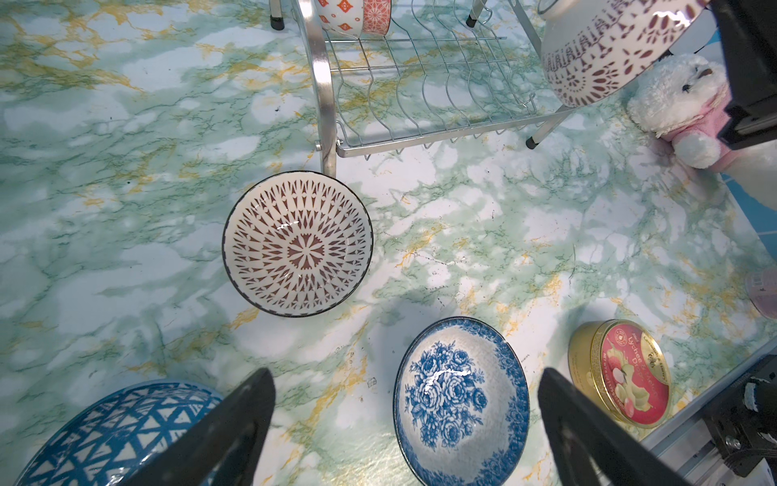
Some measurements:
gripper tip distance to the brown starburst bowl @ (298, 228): 204 mm.
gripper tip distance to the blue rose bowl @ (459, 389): 204 mm.
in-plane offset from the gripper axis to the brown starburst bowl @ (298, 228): 100 mm left, 32 mm down.
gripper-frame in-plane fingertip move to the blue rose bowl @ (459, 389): 58 mm right, 163 mm down.
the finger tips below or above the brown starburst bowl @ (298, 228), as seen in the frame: Below.
